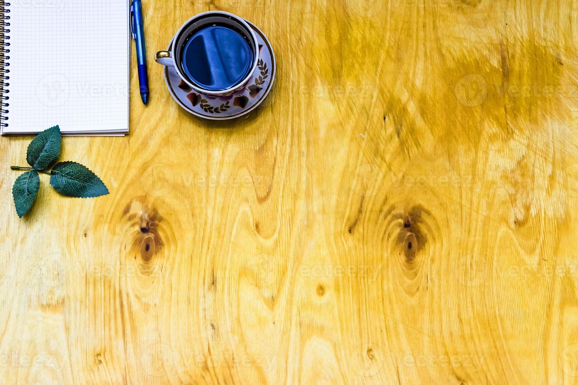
Q: gripper aperture needed for the green leaf at pixel (76, 180)?
A: 4.0 centimetres
B: 1.9 centimetres
A: A
Q: How long is the green leaf at pixel (76, 180), as best you can tell?
A: 7.5 centimetres
B: 11.3 centimetres
A: A
Q: How far should the jaws open to grab the black coffee in cup?
A: 34.7 centimetres
B: 8.0 centimetres
C: 72.3 centimetres
D: 16.7 centimetres
A: B
Q: How wide is the decorative saucer from the gripper's point of view?
A: 12.2 centimetres
B: 7.2 centimetres
A: A
Q: Depth reading at the black coffee in cup?
A: 132.4 centimetres
B: 544.2 centimetres
C: 65.3 centimetres
D: 268.5 centimetres
A: C
Q: how long is the thing, the leaf stem
A: 16.3 centimetres
B: 2.9 centimetres
C: 5.1 centimetres
D: 9.1 centimetres
A: C
